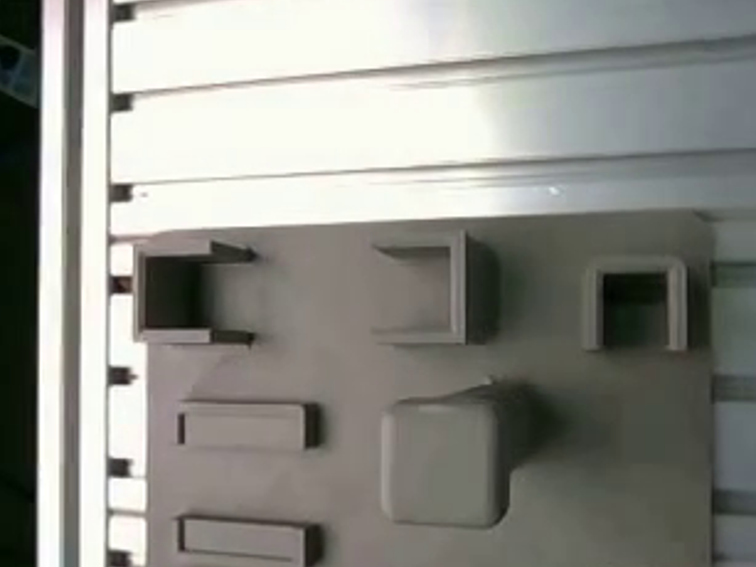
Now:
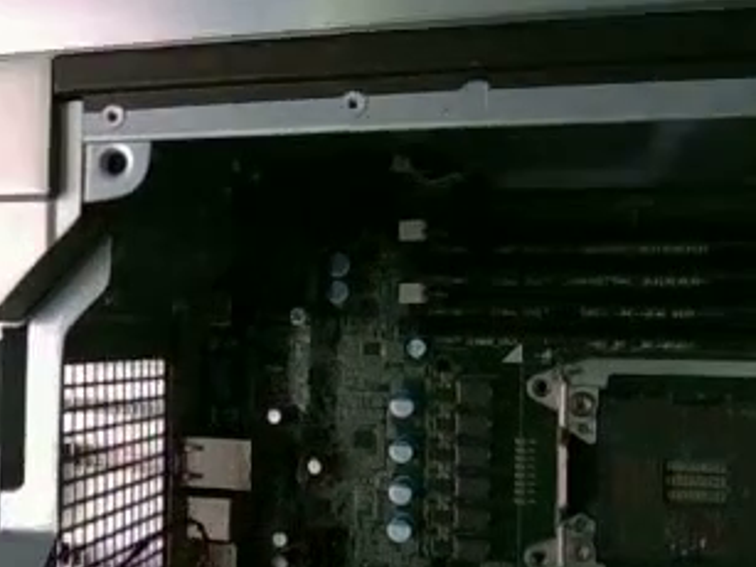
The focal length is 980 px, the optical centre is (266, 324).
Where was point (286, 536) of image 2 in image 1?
out of view
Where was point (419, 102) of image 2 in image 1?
out of view
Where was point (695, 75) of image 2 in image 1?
out of view
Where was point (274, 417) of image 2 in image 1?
out of view
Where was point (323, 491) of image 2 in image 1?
out of view
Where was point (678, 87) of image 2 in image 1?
out of view
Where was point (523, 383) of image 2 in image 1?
out of view
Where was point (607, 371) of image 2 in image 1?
out of view
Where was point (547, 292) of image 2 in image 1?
out of view
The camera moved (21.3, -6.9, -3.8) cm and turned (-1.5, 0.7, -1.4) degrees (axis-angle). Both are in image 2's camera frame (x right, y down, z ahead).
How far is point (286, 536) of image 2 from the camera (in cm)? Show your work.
In image 1: out of view, so can't triangulate
Depth by eye ~ 30.9 cm
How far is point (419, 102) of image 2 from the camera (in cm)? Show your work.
In image 1: out of view, so can't triangulate
Depth by eye ~ 17.3 cm
